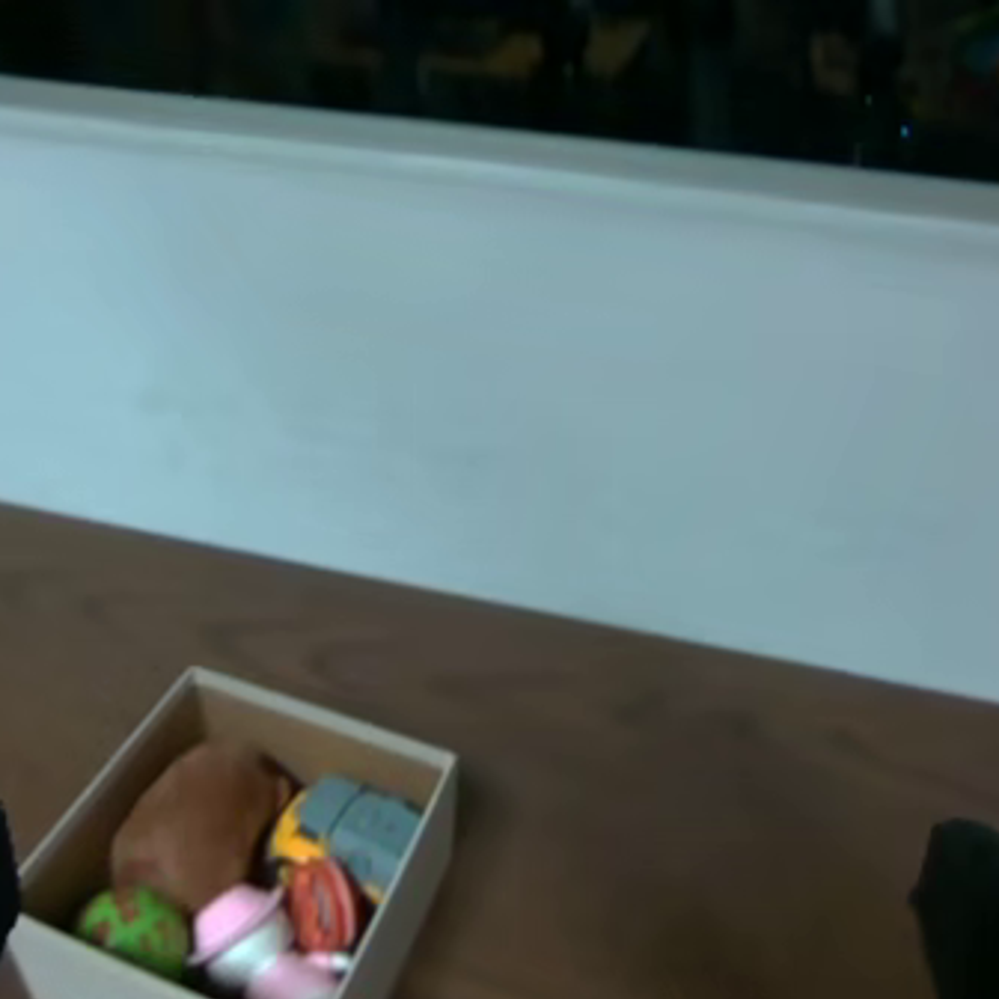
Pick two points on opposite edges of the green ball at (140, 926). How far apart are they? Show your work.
True size ≈ 6.1 cm
Endpoints: (90, 902), (189, 951)
Size in pixels = √((189 − 90)² + (951 − 902)²) = 110 px
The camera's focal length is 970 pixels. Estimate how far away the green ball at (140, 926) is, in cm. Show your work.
Distance from the camera = focal length × true size / size in pixels = 970 × 6.1 / 110 = 53.8 cm
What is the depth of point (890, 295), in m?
0.601
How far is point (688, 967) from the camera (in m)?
0.584
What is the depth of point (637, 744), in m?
0.723
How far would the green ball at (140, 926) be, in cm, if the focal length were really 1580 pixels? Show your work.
Distance from the camera = focal length × true size / size in pixels = 1580 × 6.1 / 110 = 87.6 cm
